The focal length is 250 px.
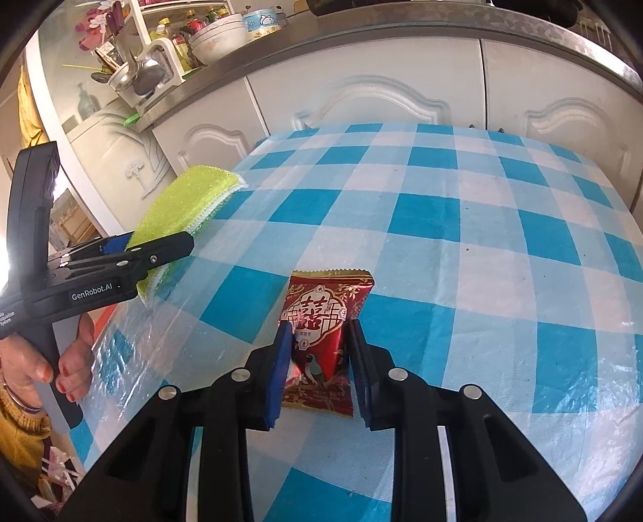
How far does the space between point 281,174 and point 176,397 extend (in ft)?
0.944

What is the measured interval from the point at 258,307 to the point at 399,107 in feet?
1.217

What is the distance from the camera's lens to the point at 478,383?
9.9 centimetres

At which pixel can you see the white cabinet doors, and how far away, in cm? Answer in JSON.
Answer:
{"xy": [374, 100], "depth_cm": 33.7}

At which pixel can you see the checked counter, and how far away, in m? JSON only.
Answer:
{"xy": [462, 225], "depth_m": 0.170}

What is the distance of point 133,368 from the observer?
0.153m

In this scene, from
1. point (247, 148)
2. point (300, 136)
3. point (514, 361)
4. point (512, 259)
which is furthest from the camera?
point (247, 148)

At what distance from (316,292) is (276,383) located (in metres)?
0.058

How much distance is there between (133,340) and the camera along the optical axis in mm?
174

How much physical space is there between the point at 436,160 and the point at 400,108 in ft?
0.533

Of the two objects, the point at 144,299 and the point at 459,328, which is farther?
the point at 144,299

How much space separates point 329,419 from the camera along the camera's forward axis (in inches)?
4.27

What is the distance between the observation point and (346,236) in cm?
19.3

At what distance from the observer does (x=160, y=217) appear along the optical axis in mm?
170

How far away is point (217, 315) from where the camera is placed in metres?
0.171

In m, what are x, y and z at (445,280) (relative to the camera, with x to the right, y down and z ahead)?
(0.078, 0.009, 0.144)

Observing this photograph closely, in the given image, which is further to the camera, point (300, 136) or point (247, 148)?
point (247, 148)

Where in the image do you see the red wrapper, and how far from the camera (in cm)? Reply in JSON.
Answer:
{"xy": [324, 321], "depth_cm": 11.5}

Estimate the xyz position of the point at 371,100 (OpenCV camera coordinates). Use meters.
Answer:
(0.079, -0.273, 0.337)

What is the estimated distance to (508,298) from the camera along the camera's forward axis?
122 mm
